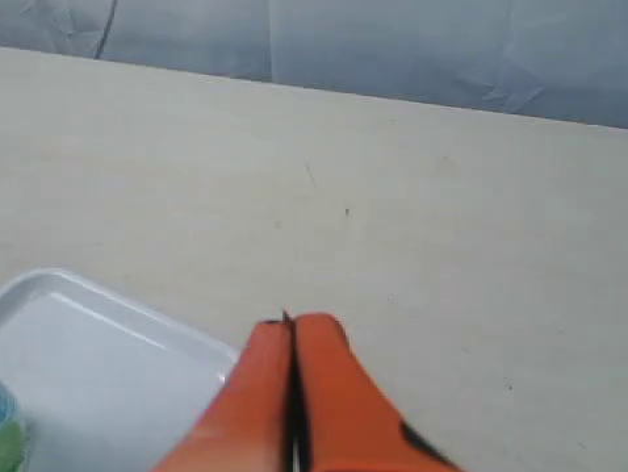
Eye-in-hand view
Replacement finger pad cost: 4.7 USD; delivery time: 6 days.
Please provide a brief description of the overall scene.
The view looks down on a pale, lightly marked work surface, with a bluish-grey sheet-like covering beyond its far edge. Orange-red gripper fingers extend into the view, and a light-coloured tray with rounded corners is partly visible. A blue and green item is cut off by the edge of the picture.

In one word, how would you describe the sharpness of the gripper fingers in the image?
Blurry

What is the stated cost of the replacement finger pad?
4.7 USD

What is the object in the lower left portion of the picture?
A light-coloured tray

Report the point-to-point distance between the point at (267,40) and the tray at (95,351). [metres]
0.423

